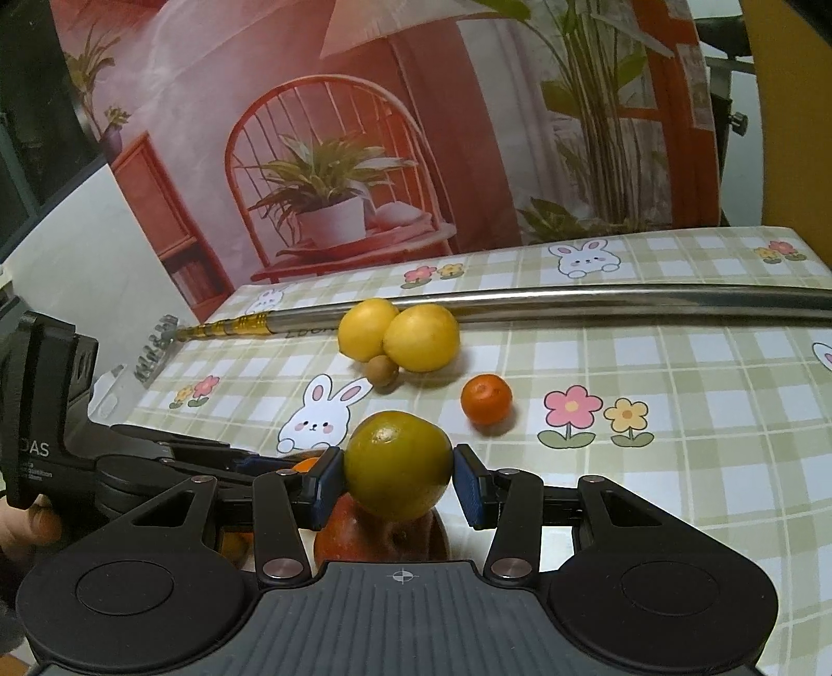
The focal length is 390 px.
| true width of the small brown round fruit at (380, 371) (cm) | 2.7 |
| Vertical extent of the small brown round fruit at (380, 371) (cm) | 2.2 |
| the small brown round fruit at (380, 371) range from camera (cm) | 32.2 |
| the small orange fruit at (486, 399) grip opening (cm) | 3.5 |
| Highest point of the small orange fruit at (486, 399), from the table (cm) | 2.7 |
